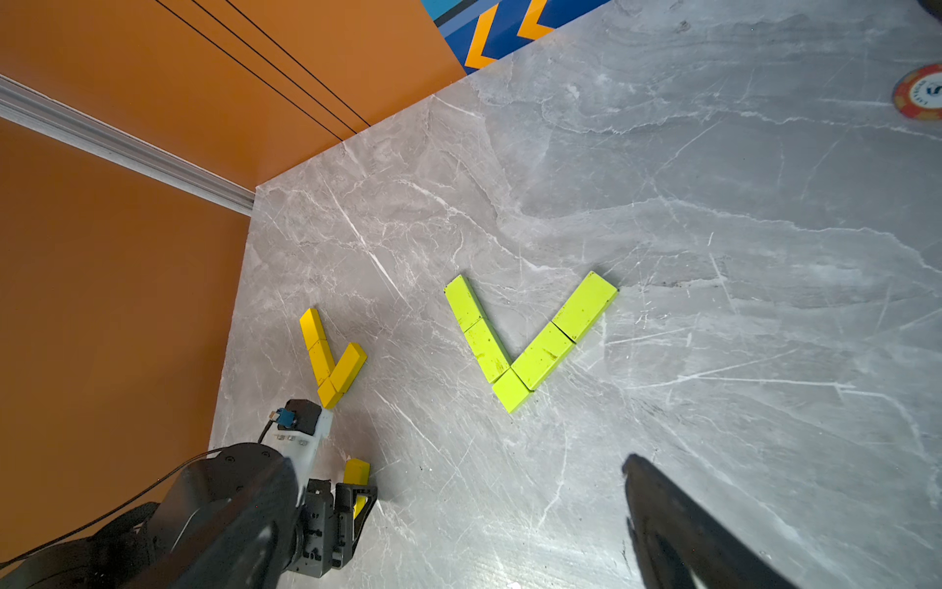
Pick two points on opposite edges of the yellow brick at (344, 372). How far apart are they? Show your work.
Real span: about 6.9 cm
Endpoints: (335, 388), (360, 347)
Span in the image = sqrt((360 - 335)^2 + (388 - 347)^2) = 48 px
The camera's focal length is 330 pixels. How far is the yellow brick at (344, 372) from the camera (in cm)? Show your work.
Distance = focal length * real span / span in the image = 330 * 6.9 / 48 = 47.4 cm
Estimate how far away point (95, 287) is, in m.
0.57
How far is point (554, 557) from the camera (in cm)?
29.6
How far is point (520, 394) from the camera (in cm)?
32.9
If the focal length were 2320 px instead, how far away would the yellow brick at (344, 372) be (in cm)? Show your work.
Distance = focal length * real span / span in the image = 2320 * 6.9 / 48 = 333.5 cm
